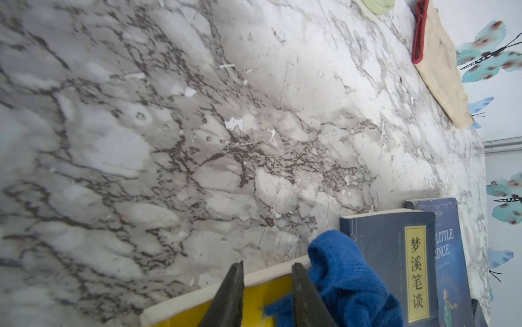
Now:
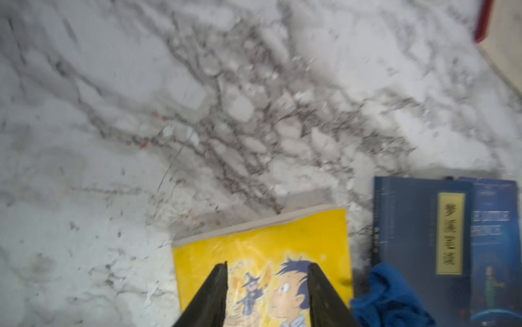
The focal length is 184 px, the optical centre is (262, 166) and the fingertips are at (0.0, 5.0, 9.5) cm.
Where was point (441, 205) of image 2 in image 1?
[407, 241]
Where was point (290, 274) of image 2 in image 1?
out of view
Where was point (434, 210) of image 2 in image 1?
[401, 248]
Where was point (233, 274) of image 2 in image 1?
out of view
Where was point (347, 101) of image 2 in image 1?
[302, 127]
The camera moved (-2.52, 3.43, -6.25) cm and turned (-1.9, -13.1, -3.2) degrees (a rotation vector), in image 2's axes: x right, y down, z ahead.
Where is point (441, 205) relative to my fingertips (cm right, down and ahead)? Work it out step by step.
Match in image 1: (407, 241)
Lens distortion: small
Corrected for the turn = (407, 241) rotated by (1.9, 13.1, 3.2) degrees = (483, 263)
Disparity in y = 263 - 205 = 58 px
Pixels from centre = 263 - 166 = 97 px
Depth = (focal length * move down - pixels from centre * move ahead) / disparity = (184 * 3.43 - 97 * (-6.25)) / 58 = (631.12 - (-606.25)) / 58 = 1237.37 / 58 = 21.3 cm
Right of the camera ~ 20.7 cm
Down from the camera ~ 4.3 cm
Offset = (right, down, depth) - fingertips = (20.7, 4.3, 21.3) - (0.0, 5.0, 9.5) = (20.7, -0.7, 11.8) cm
Between the fingers? no
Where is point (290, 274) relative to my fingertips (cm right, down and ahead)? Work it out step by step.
Match in image 1: out of view, so can't triangulate
Depth by eye ~ 15.2 cm
Right of the camera ~ 2.3 cm
Down from the camera ~ 8.4 cm
Offset = (right, down, depth) - fingertips = (2.3, 8.4, 15.2) - (0.0, 5.0, 9.5) = (2.3, 3.4, 5.7) cm
Between the fingers? no
